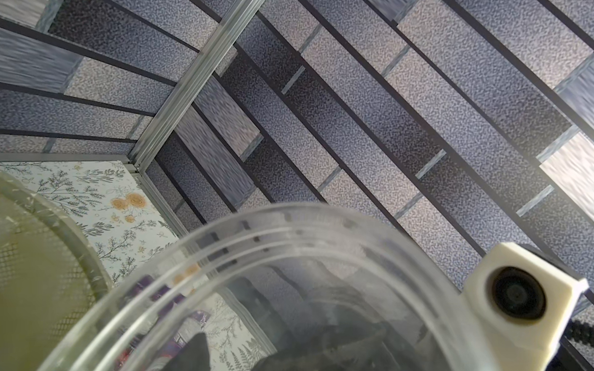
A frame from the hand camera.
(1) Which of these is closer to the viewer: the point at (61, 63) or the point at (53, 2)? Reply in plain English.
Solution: The point at (53, 2) is closer.
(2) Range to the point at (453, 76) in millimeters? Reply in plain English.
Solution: About 510 millimetres from the camera.
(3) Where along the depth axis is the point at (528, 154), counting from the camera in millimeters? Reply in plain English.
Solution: Around 478 millimetres.
